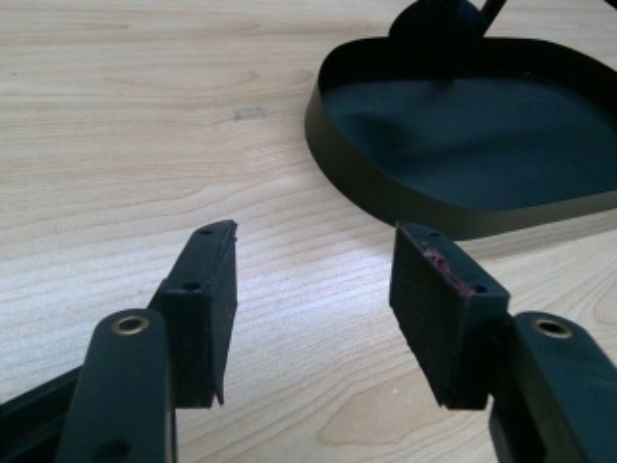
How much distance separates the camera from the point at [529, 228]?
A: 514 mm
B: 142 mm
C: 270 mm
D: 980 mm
C: 270 mm

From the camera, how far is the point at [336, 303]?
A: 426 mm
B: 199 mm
B: 199 mm

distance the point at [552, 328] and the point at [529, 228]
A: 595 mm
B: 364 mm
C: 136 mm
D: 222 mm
D: 222 mm

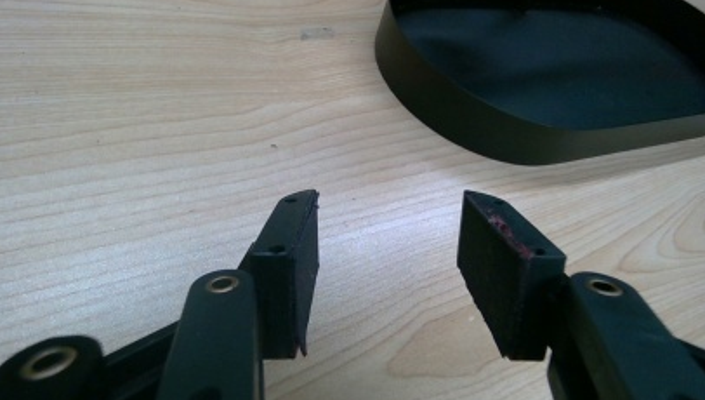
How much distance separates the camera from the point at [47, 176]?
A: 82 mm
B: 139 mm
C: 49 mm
B: 139 mm

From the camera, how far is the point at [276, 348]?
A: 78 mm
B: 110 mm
A: 78 mm

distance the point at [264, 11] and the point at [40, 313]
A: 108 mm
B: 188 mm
B: 188 mm

